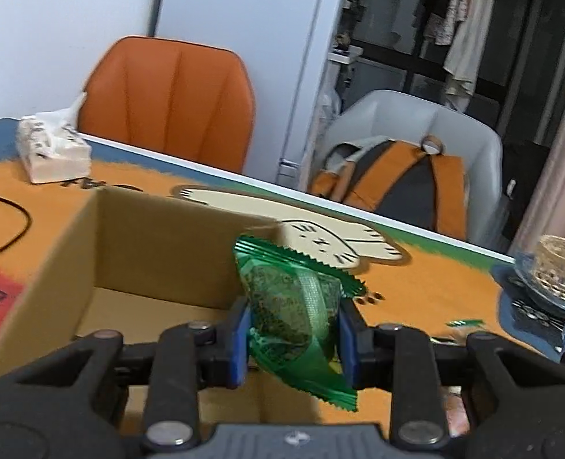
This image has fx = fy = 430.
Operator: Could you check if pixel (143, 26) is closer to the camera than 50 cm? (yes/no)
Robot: No
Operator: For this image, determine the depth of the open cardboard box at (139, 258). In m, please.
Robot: 0.339 m
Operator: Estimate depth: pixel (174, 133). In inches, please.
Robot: 44.4 in
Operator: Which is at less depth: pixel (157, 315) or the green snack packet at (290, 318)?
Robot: The green snack packet at (290, 318)
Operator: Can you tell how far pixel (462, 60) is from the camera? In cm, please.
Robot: 227.8 cm
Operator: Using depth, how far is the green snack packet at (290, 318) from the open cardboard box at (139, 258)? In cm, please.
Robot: 23.3 cm
